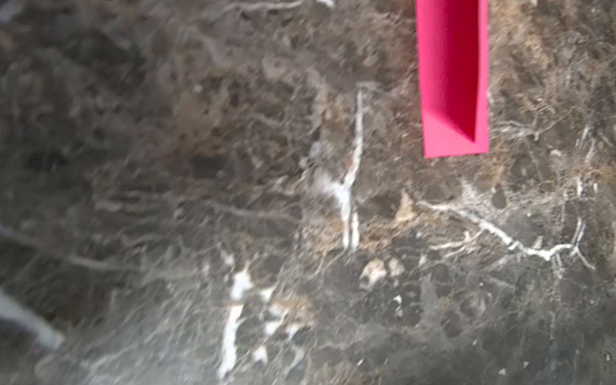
Find the distance between the surface at x=161, y=280 and the folded pink paper at x=453, y=39. Answer in centimetres. Round it.
19cm
I need the actual distance from the surface at x=435, y=301 to the surface at x=86, y=269, not the on-screen one. Answer in centimetres. Round it.
16cm
Which object, the surface at x=357, y=356 or the surface at x=7, y=239, has more distance to the camera?
The surface at x=357, y=356
